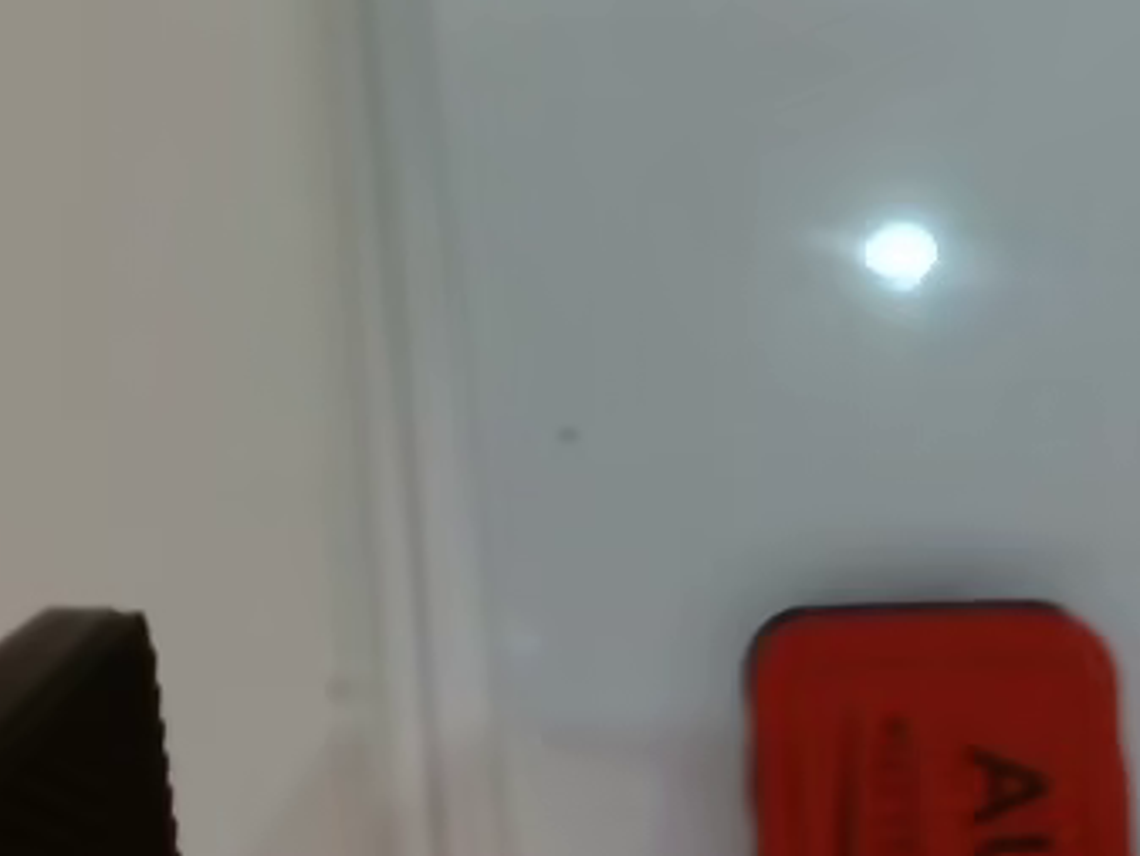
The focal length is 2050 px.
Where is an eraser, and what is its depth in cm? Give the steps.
Position in the image: (955, 786)
Opposite edges: (749, 781), (1128, 781)
Span in pixels = 1128 - 749 = 379 px
True span ~ 5.4 cm
Depth = focal length * true span / span in pixels = 2050 * 5.4 / 379 = 29.2 cm
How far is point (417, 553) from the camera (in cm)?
29.9
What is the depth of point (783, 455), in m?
0.302
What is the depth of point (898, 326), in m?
0.306
